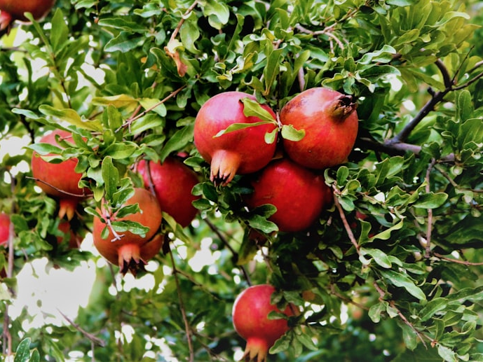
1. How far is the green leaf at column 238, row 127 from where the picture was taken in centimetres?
96.5
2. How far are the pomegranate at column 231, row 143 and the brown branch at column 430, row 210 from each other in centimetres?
23.6
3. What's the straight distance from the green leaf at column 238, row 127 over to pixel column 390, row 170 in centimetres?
18.9
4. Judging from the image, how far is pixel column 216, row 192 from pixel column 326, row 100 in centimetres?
15.8
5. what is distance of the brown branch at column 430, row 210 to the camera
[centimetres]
103.8
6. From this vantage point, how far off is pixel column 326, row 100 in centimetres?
99.5
